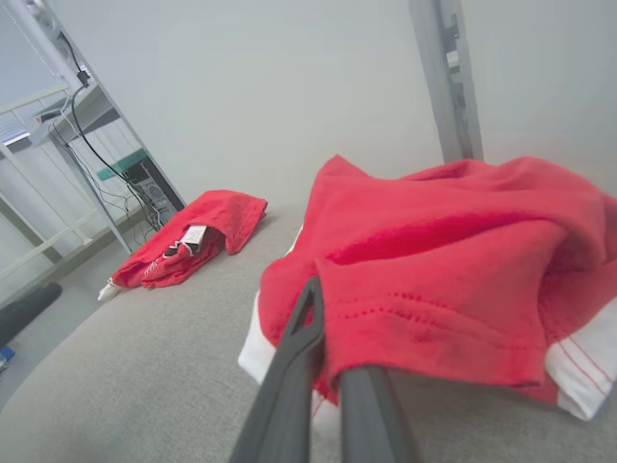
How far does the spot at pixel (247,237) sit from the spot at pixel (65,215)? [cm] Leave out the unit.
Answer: 220.2
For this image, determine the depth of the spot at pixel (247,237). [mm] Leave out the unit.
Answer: 427
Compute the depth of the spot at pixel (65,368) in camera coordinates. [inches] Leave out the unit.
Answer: 14.8
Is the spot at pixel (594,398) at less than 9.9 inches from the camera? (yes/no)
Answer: Yes
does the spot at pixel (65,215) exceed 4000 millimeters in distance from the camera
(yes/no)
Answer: No
